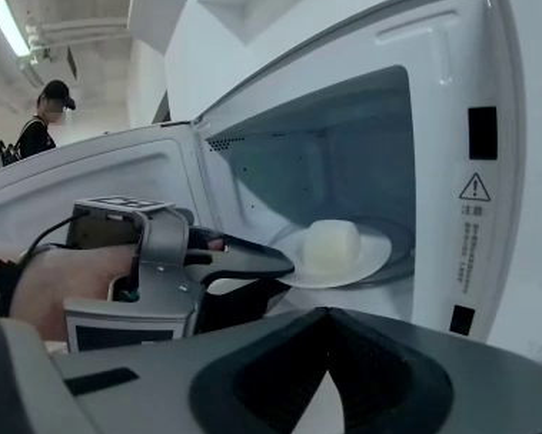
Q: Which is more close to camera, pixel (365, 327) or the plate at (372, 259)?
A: pixel (365, 327)
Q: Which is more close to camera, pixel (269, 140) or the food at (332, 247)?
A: food at (332, 247)
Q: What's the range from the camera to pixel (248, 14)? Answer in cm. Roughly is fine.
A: 55
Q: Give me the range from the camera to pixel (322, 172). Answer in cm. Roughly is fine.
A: 43
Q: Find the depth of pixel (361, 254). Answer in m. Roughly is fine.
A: 0.22
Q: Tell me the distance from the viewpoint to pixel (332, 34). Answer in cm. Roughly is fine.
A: 9
